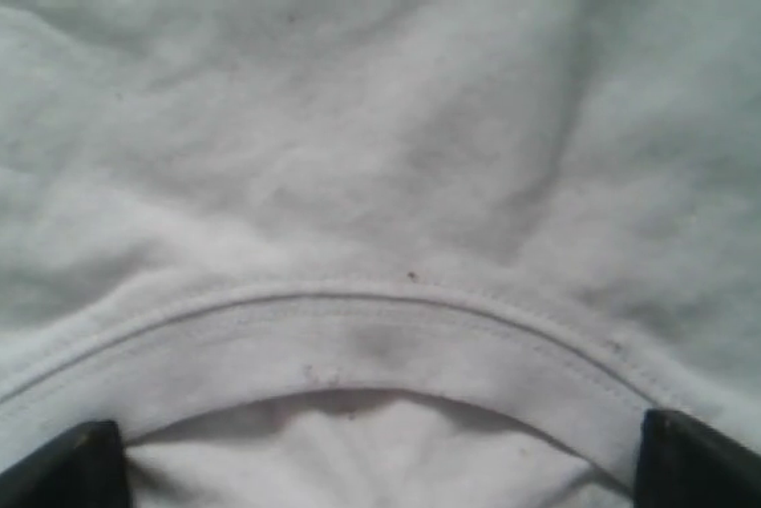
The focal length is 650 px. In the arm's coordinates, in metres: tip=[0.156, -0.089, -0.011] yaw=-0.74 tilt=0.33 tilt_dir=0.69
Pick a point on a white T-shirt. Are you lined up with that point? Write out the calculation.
White T-shirt: at (379, 262)
Spot straight below the gripper: (378, 454)
Gap right in the picture ≈ 0.000 m
Gap up in the picture ≈ 0.037 m
Picture right, in the arm's axes = (cos(yaw), sin(yaw)) = (cos(-0.74), sin(-0.74)) = (0.738, -0.674)
Picture up, in the arm's axes = (-sin(yaw), cos(yaw)) = (0.674, 0.738)
Move = gap right * picture right + gap up * picture up = 0.000 * (0.738, -0.674) + 0.037 * (0.674, 0.738) = (0.025, 0.027) m
Target = tip + move = (0.156, -0.089) + (0.025, 0.027) = (0.181, -0.062) m
Distance to move = sqrt(0.025^2 + 0.027^2) = 0.037 m
Lined up (within 0.02 m)? 0.037 >= 0.02, so no
